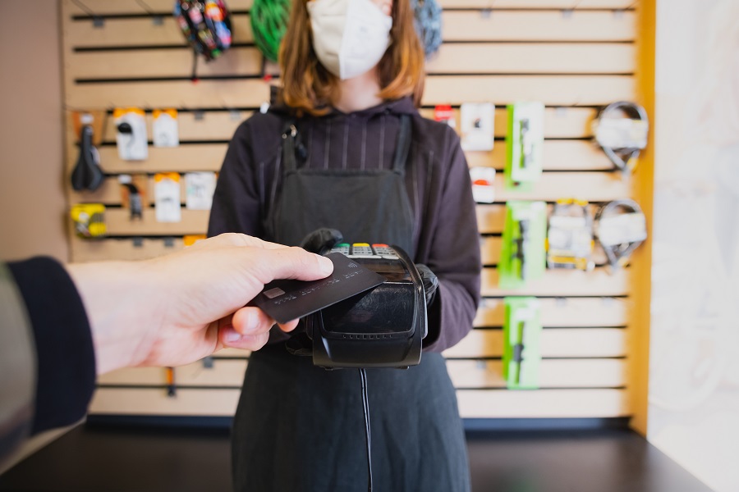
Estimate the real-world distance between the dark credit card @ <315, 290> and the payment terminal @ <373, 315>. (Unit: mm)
40
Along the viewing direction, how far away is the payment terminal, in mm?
251
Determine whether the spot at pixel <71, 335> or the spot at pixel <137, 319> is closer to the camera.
spot at pixel <71, 335>
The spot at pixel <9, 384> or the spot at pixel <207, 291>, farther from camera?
spot at pixel <207, 291>
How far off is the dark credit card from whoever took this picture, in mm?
242
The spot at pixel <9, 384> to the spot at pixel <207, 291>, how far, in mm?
97
